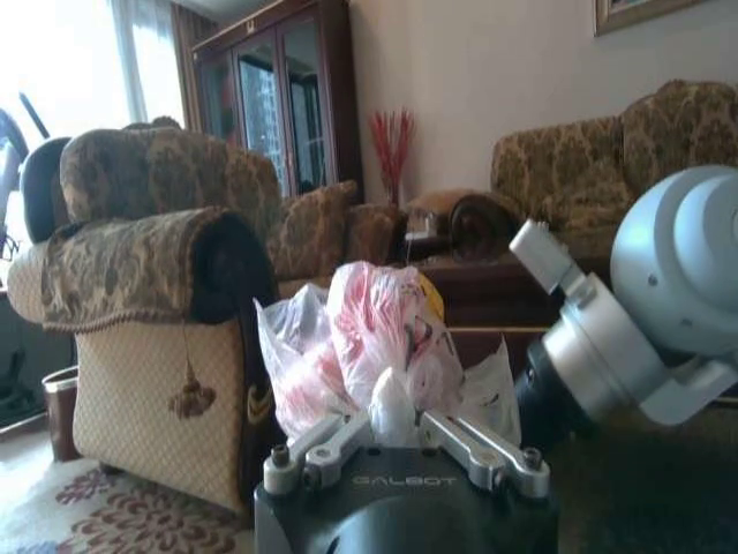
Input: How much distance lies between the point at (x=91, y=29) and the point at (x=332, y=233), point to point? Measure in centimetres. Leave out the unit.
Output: 289.4
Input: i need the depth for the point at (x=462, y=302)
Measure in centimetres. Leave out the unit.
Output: 84.4
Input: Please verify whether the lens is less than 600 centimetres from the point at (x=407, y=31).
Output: Yes.
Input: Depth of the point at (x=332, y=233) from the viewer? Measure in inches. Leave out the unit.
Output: 64.9
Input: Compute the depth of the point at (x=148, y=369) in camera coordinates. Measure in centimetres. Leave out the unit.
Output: 115.9
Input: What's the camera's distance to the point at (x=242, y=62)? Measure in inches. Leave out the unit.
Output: 132.0
